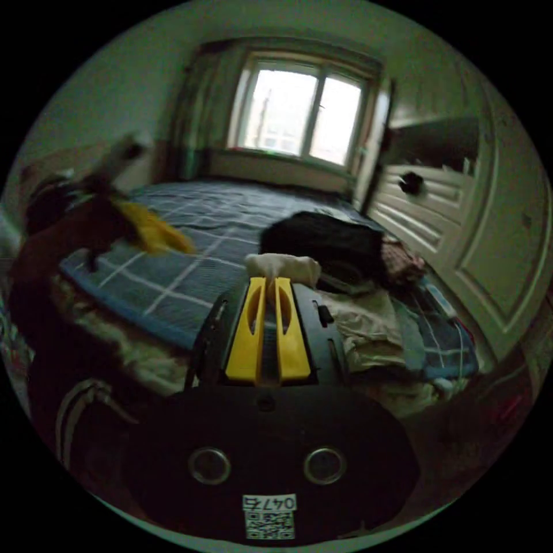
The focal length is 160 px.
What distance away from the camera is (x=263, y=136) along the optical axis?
71.22 inches

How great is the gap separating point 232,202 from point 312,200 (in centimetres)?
92.5

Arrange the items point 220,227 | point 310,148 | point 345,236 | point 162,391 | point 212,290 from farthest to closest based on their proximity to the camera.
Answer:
1. point 310,148
2. point 220,227
3. point 345,236
4. point 212,290
5. point 162,391

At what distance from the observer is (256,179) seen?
1949mm

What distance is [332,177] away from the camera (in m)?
1.829

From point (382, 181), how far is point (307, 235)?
1353 millimetres

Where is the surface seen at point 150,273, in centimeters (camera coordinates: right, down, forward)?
(-34.5, -1.8, 35.7)

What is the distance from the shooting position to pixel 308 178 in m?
1.879

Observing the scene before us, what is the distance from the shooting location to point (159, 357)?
22.1 cm

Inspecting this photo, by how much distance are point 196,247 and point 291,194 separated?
4.829ft

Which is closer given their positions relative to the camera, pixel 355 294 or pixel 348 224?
pixel 355 294

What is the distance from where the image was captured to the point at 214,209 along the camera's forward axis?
85.2 centimetres

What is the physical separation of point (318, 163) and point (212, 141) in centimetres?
152.9

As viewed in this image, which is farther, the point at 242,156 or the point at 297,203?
the point at 242,156

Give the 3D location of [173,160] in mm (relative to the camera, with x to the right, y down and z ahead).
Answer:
(-1390, -1575, 1511)

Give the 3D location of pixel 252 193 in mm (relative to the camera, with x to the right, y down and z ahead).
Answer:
(-241, -802, 1374)

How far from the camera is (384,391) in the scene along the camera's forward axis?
0.226m

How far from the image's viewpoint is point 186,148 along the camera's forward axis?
145.9 cm

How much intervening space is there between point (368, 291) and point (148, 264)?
61.2 cm

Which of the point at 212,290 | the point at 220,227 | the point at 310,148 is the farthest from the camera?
the point at 310,148

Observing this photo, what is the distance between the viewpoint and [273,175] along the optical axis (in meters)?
1.902

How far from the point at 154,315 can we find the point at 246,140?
2667mm

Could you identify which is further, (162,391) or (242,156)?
(242,156)
